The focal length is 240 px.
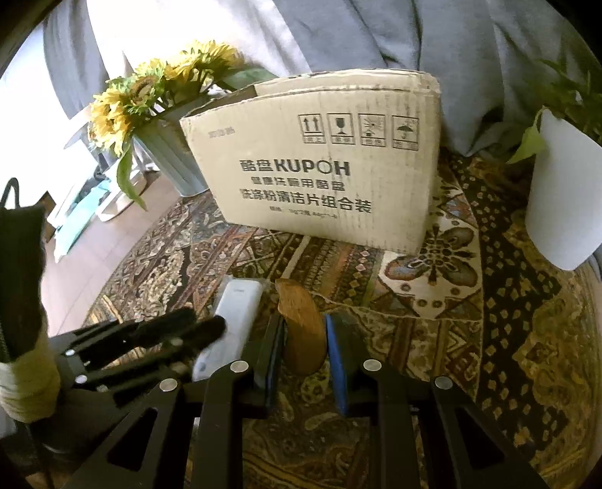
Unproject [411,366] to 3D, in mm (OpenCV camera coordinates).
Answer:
(80, 86, 141)

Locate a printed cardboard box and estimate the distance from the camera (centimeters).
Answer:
(327, 168), 17.3 centimeters

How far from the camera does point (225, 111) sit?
165mm

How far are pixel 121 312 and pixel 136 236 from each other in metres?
0.17

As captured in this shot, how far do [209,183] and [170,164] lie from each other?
0.15m

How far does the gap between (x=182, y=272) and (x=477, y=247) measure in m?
0.33

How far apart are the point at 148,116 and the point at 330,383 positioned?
14.92 inches

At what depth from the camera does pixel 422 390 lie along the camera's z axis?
0.201 ft

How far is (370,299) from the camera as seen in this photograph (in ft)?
0.61

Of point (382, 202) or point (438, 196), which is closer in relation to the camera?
point (382, 202)

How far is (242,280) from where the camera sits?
218 millimetres

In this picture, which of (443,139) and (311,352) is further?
(443,139)

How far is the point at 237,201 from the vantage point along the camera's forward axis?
25.2 centimetres

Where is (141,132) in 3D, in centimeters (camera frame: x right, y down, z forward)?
(-23.7, -17.2, 26.7)

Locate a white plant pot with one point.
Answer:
(566,199)

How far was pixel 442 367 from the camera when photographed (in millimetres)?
132

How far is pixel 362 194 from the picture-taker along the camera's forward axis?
0.18m

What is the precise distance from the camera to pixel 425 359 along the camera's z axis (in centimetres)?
14.1

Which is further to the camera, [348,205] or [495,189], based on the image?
[495,189]

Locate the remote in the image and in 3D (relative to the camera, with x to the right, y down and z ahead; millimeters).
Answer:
(239,311), at (-53, 56, 192)
